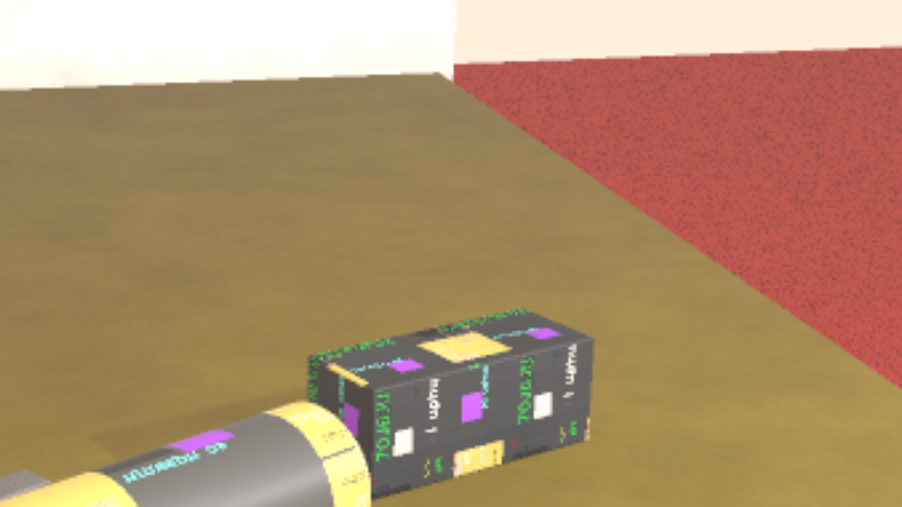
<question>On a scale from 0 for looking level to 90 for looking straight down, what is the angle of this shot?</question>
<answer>17 degrees</answer>
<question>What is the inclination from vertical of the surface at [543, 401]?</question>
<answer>0 degrees</answer>
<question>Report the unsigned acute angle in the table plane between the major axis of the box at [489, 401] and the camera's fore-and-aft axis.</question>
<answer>52 degrees</answer>
